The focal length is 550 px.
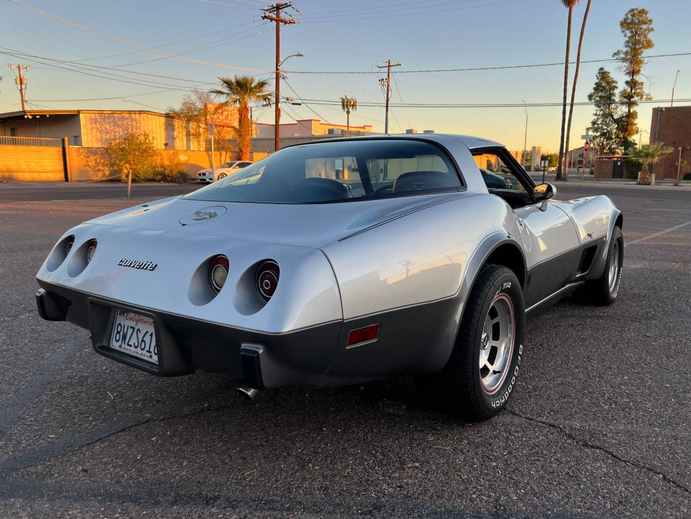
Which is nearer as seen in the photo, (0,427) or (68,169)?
(0,427)

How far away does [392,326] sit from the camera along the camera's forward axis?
6.97 feet

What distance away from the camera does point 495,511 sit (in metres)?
1.96

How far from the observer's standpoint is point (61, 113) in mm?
37500

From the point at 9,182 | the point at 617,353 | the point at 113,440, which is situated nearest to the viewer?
the point at 113,440

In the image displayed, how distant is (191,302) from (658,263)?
22.0ft

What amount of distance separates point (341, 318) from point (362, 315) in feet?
0.34

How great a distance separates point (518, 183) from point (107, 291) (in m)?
2.65

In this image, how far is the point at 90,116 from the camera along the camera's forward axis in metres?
37.5

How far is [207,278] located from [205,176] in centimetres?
2823

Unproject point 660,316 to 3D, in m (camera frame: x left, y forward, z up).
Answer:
(-2.60, 4.51, -0.47)

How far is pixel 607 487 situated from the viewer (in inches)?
82.9

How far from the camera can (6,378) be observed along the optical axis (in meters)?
3.10

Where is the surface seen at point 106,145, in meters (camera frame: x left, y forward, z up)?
(16.46, 37.75, 7.88)

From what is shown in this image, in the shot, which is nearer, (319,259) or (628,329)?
(319,259)

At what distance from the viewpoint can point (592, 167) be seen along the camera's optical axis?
218 ft

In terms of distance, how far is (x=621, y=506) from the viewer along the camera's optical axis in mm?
1989

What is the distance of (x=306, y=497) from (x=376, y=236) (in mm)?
1011

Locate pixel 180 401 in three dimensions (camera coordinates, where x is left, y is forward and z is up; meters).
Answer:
(0.86, 2.86, -0.74)

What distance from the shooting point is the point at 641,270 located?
648 centimetres

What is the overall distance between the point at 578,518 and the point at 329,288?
1.19 m

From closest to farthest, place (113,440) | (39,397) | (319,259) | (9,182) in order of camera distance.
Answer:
(319,259), (113,440), (39,397), (9,182)

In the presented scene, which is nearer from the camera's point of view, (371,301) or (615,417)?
(371,301)
